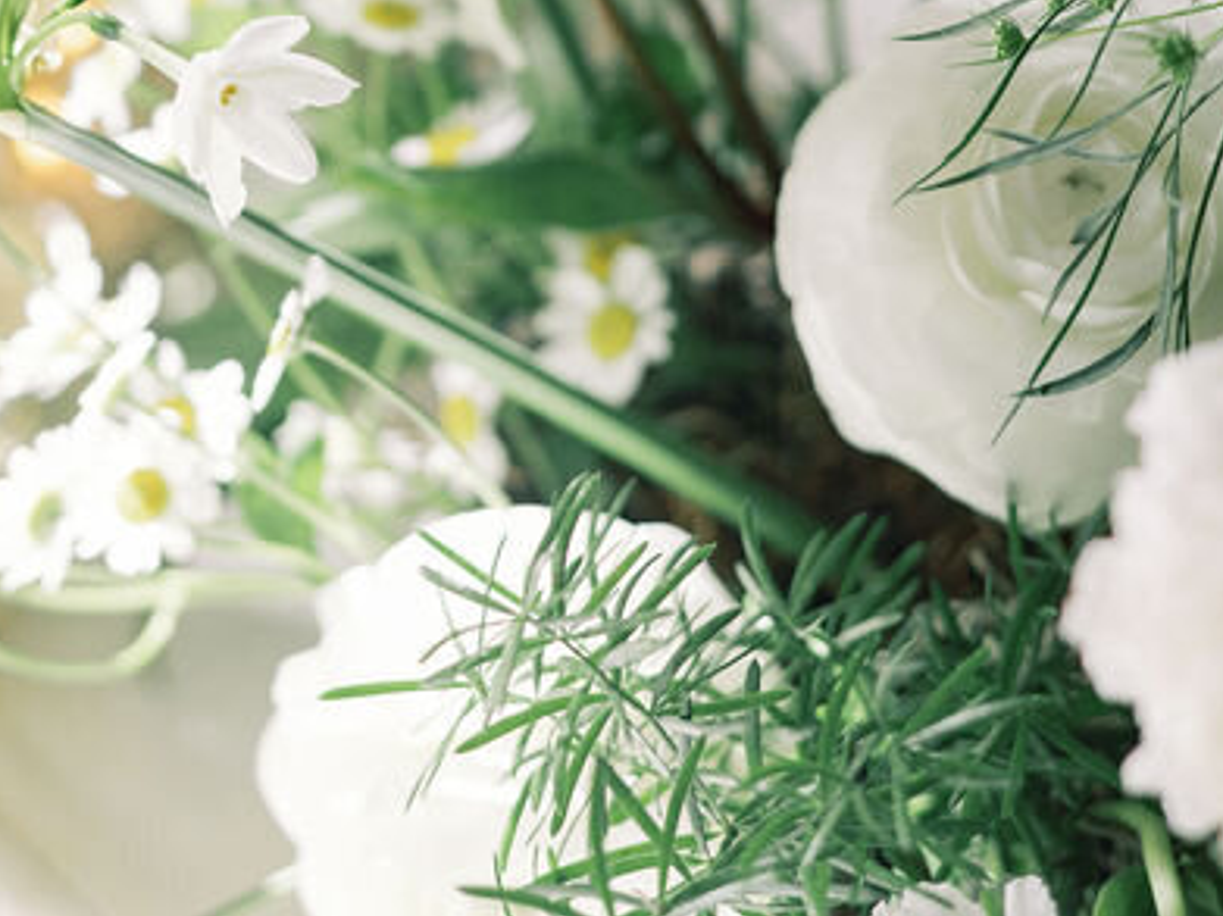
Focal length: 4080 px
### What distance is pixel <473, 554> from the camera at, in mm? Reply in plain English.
Roughly 423 mm from the viewpoint.

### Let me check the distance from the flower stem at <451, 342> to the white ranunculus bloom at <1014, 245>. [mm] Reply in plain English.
Close to 56 mm.

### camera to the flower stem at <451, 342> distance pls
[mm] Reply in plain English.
Around 406 mm.

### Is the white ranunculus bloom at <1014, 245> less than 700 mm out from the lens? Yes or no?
yes

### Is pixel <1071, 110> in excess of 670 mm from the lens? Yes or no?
no

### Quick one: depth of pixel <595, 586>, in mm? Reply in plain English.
The camera is 410 mm from pixel <595, 586>.

